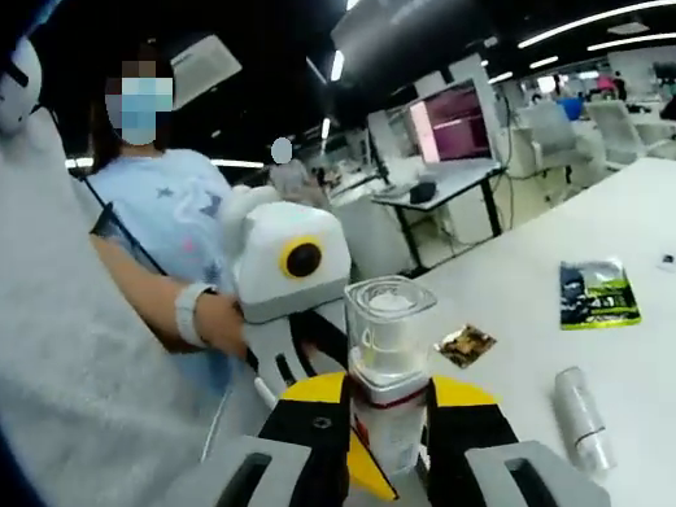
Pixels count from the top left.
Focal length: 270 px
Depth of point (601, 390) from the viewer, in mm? About 147mm.
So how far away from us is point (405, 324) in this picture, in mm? That's 85mm.
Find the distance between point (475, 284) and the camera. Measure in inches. Maybe 16.7in.
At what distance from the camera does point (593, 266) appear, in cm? Close to 28.7cm.
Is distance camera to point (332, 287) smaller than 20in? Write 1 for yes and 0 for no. 1
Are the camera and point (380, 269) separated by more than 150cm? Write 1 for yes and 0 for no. 1
